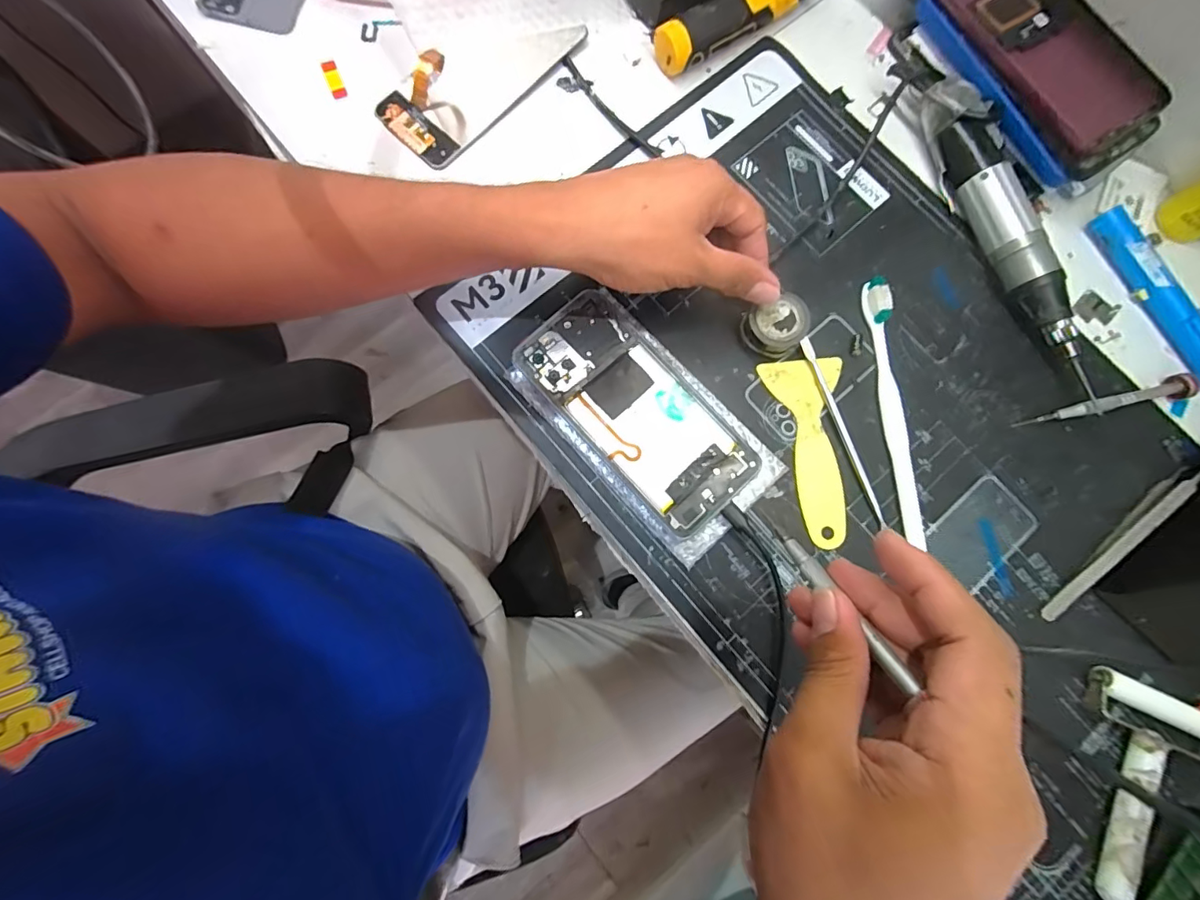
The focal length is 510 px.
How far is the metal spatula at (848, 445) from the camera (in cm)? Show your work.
Opposite edges: (803, 338), (885, 530)
Actual size parallel to the image plane ≈ 14.0 cm
Apparent size = √((885 - 803)² + (530 - 338)²) = 209 px
Distance = focal length · actual size / apparent size = 510 · 14.0 / 209 = 34.2 cm
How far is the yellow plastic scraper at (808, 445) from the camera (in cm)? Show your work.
Opposite edges: (826, 358), (832, 551)
Actual size parallel to the image plane ≈ 12.8 cm
Apparent size = √((832 - 826)² + (551 - 358)²) = 193 px
Distance = focal length · actual size / apparent size = 510 · 12.8 / 193 = 33.8 cm
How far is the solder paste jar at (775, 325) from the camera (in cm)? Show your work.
Opposite edges: (741, 325), (809, 325)
Actual size parallel to the image plane ≈ 4.6 cm
Apparent size = 809 - 741 = 68 px
Distance = focal length · actual size / apparent size = 510 · 4.6 / 68 = 34.5 cm
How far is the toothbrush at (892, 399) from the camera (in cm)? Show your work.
Opposite edges: (872, 279), (911, 544)
Actual size parallel to the image plane ≈ 17.6 cm
Apparent size = √((911 - 872)² + (544 - 279)²) = 268 px
Distance = focal length · actual size / apparent size = 510 · 17.6 / 268 = 33.5 cm
